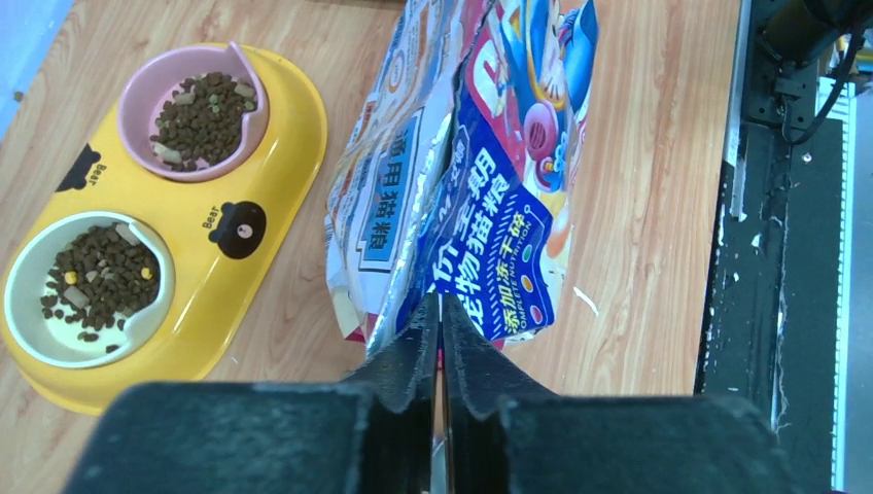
**How far is it from the fingertips to the pink bowl @ (186,62)?
[A] 352.2 centimetres
[B] 171.1 centimetres
[C] 40.4 centimetres
[D] 83.2 centimetres**
C

**How far is it from the fingertips to the white bowl @ (40,333)?
[A] 40.0 centimetres
[B] 20.6 centimetres**
A

